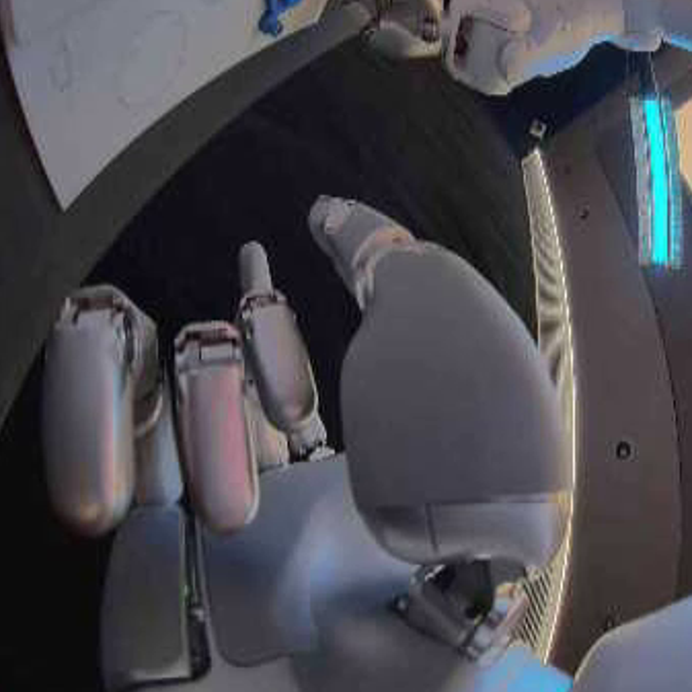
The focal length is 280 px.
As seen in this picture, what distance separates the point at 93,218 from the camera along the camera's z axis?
6.38 inches

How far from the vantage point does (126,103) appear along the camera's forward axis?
117 millimetres

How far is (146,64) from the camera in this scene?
110 millimetres

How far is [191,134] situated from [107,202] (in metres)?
0.120

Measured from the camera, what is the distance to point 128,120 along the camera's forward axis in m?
0.129

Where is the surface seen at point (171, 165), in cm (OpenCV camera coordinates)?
(-19.2, -15.4, 23.8)

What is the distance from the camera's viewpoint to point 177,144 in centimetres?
22.6

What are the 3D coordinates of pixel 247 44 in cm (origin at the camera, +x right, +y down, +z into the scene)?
(-9.9, -24.0, 19.7)

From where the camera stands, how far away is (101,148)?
12.1cm

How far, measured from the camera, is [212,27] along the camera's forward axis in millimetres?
140

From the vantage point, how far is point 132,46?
0.293ft

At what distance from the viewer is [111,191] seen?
0.554 feet

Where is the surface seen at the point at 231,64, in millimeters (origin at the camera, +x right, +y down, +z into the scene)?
(-115, -220, 200)
